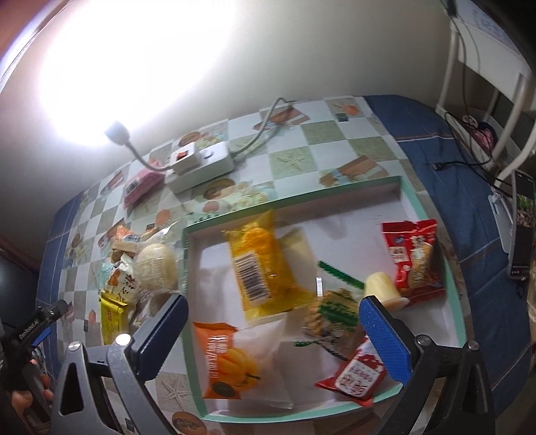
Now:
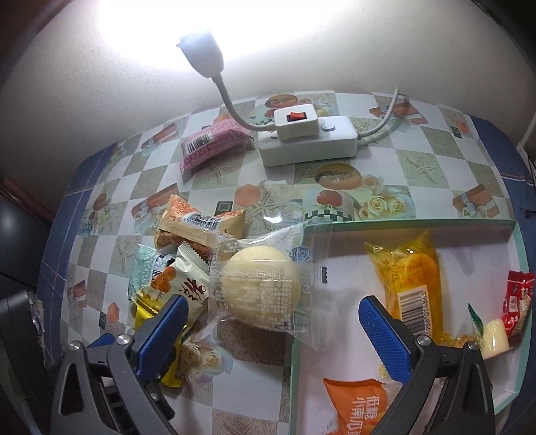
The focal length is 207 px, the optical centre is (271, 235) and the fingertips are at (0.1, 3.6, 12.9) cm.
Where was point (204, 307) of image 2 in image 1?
[138, 292]
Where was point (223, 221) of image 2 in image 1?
[144, 236]
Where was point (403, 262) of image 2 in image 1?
[240, 237]
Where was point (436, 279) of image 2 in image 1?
[267, 244]
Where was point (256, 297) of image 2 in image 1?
[149, 270]
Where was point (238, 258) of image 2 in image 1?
[141, 252]
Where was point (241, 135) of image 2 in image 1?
[157, 175]
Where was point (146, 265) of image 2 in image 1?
[106, 274]
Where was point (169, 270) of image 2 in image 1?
[116, 271]
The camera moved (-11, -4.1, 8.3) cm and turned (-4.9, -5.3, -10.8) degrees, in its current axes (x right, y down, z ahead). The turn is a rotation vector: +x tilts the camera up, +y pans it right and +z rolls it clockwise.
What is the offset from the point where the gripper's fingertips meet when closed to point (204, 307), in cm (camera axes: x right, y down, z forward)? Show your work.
Match in image 1: (138, 292)
Lens distortion: large, but it has little effect on this depth
With the camera's turn undone = (138, 292) rotated by (4.9, 5.3, 10.8) degrees = (159, 249)
Shift in y = 249 - 307 = -58 px
Pixels from centre = 249 - 235 = 14 px
Depth = (focal length · move down - pixels from centre · move ahead) / shift = (207 · (-4.1) - 14 · 8.3) / (-58) = (-848.7 - 116.2) / (-58) = -964.9 / (-58) = 16.6 cm
Right of the camera ≈ -5.9 cm
Down from the camera ≈ 6.2 cm
Offset = (right, down, depth) - fingertips = (-5.9, 6.2, 16.6) - (0.1, 3.6, 12.9) = (-6.0, 2.6, 3.7) cm
Would closing now pinch that exact spot? no
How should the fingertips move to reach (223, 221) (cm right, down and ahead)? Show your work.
Match in image 1: (144, 236)
Lens distortion: too large to triangulate
Depth ≈ 18.7 cm
Right of the camera = (x - centre x) · depth / focal length = (223 - 271) · 18.7 / 207 = -4.3 cm
Down from the camera = (y - centre y) · depth / focal length = (221 - 235) · 18.7 / 207 = -1.3 cm
Offset = (right, down, depth) - fingertips = (-4.3, -1.3, 18.7) - (0.1, 3.6, 12.9) = (-4.4, -4.9, 5.8) cm
Would closing now pinch that exact spot? no
